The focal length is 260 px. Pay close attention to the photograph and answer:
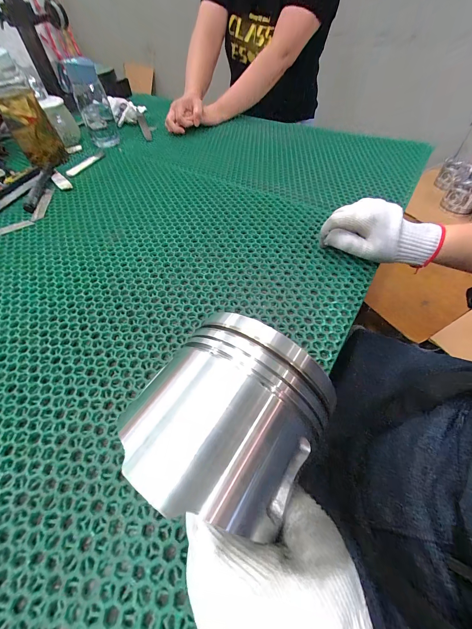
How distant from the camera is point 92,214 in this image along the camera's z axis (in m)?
0.429

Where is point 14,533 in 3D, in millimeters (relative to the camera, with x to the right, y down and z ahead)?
(-158, 155, 200)

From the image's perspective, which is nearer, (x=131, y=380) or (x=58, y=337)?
(x=131, y=380)

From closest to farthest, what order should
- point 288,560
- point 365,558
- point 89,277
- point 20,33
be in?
point 288,560
point 365,558
point 89,277
point 20,33

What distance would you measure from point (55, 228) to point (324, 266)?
413mm

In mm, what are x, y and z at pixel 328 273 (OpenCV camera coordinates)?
(120, -54, 332)

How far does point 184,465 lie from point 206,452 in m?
0.013

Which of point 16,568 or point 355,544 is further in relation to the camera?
point 355,544

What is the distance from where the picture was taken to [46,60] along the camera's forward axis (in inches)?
24.28

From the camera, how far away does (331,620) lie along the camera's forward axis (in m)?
0.115

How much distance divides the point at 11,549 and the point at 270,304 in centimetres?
28.6

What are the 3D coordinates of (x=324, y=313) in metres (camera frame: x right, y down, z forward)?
(0.102, -0.002, 0.297)

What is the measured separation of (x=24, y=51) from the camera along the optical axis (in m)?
0.608

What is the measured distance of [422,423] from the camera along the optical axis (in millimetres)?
286

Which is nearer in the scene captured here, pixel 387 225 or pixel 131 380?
pixel 131 380

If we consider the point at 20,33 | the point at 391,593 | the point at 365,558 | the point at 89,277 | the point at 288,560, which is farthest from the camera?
the point at 20,33

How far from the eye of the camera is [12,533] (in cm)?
20.0

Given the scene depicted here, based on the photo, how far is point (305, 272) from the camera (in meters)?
0.335

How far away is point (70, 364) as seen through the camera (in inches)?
10.79

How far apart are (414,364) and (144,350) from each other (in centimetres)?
41.0

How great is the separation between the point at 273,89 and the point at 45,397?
94.3 cm

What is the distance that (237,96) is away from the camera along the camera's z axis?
744 mm

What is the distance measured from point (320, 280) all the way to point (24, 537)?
0.350m
